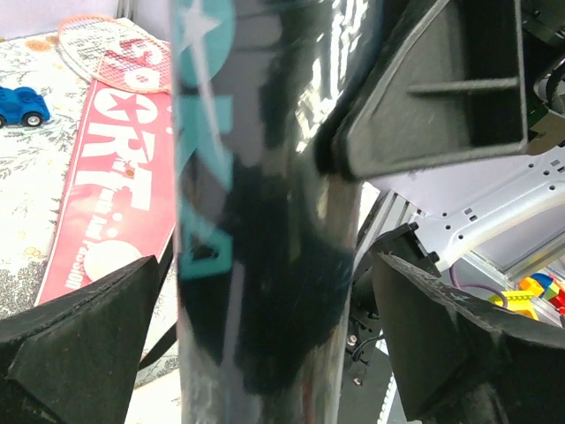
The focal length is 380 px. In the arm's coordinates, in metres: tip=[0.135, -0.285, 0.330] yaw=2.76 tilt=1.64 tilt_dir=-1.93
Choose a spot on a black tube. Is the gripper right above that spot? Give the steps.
Black tube: at (275, 57)
Where the gripper would land: (265, 263)
Offset right in the image ≈ -0.026 m, ignoring height (the point only appears right of the landing spot because of the viewpoint)
Offset up in the image ≈ 0.000 m
Image right, in the arm's axes = (cos(yaw), sin(yaw)) = (cos(2.76), sin(2.76)) = (-0.928, 0.372)
Image up, in the arm's axes = (-sin(yaw), cos(yaw)) = (-0.372, -0.928)
Move = offset right × image right + offset up × image up = -0.026 × (-0.928, 0.372) + 0.000 × (-0.372, -0.928) = (0.024, -0.010) m
New position = tip + move = (0.135, -0.285) + (0.024, -0.010) = (0.159, -0.295) m
Distance to move = √(0.024² + (-0.010)²) = 0.026 m
Lined up (within 0.02 m)? 0.026 ≥ 0.02, so no
